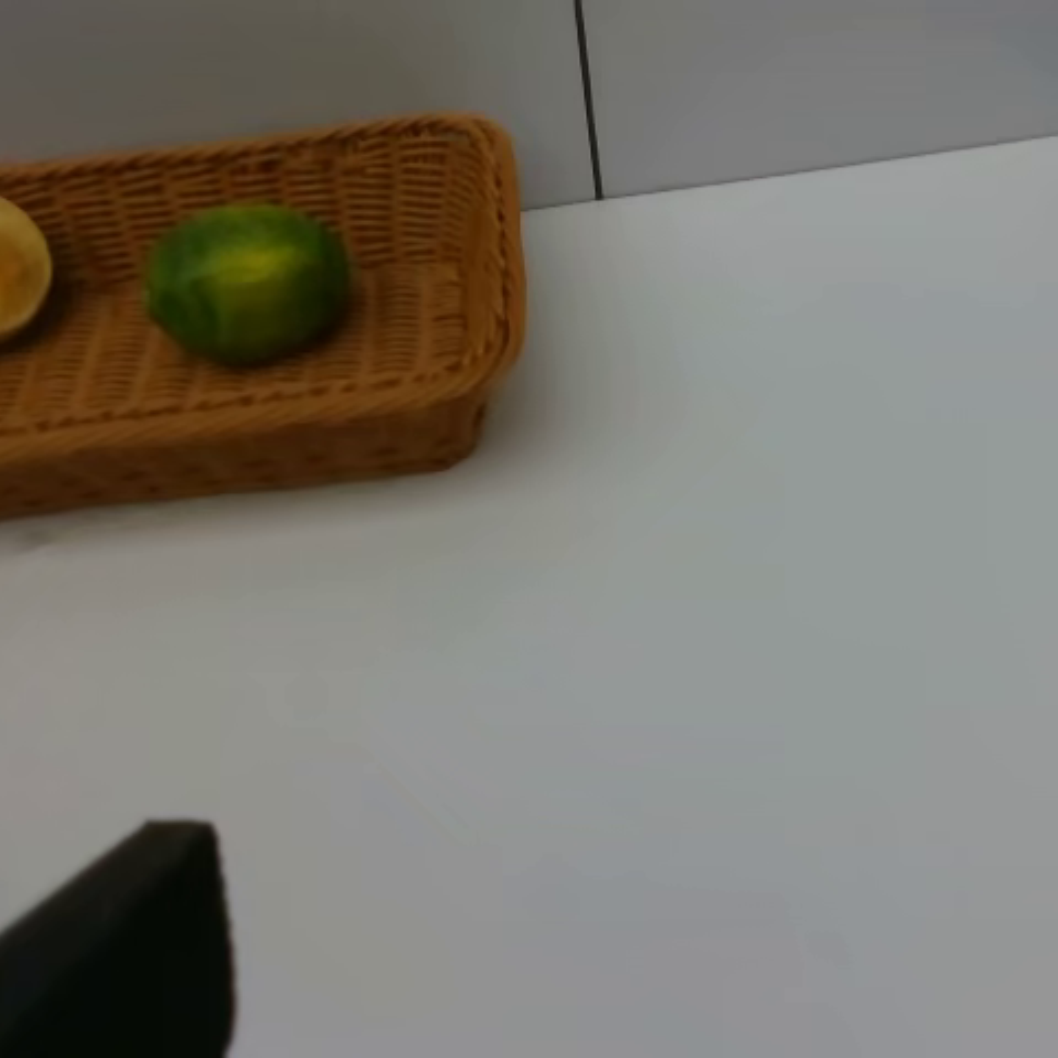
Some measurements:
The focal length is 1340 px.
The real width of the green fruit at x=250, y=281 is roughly 0.081 m.
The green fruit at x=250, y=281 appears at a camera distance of 0.546 m.
